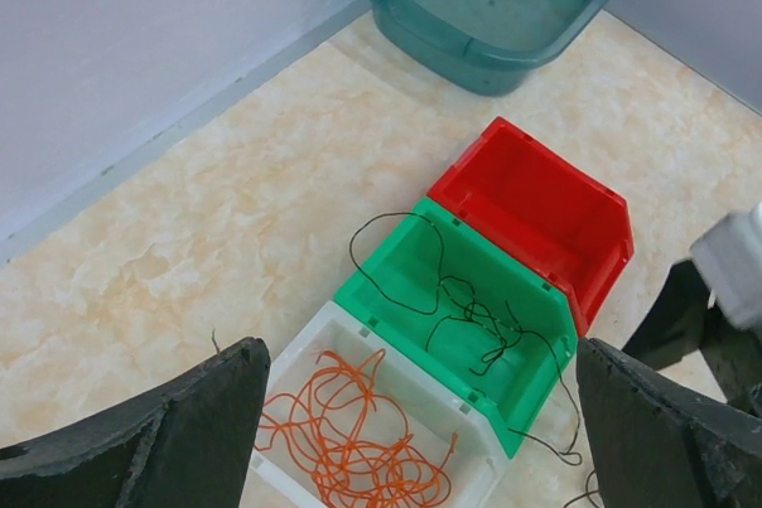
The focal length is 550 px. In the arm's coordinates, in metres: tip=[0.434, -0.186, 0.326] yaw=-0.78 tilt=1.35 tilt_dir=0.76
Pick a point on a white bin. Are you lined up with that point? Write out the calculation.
White bin: at (443, 415)
Going straight down, the gripper lands at: (373, 487)
Offset right in the image ≈ 0.047 m
Offset up in the image ≈ 0.045 m
Image right, in the arm's axes = (cos(yaw), sin(yaw)) = (cos(-0.78), sin(-0.78)) = (0.711, -0.703)
Image up, in the arm's axes = (-sin(yaw), cos(yaw)) = (0.703, 0.711)
Move = offset right × image right + offset up × image up = 0.047 × (0.711, -0.703) + 0.045 × (0.703, 0.711) = (0.065, -0.001) m
Target = tip + move = (0.434, -0.186) + (0.065, -0.001) = (0.499, -0.187) m
Distance to move = √(0.065² + (-0.001)²) = 0.065 m
Lined up (within 0.02 m)? 0.065 ≥ 0.02, so no
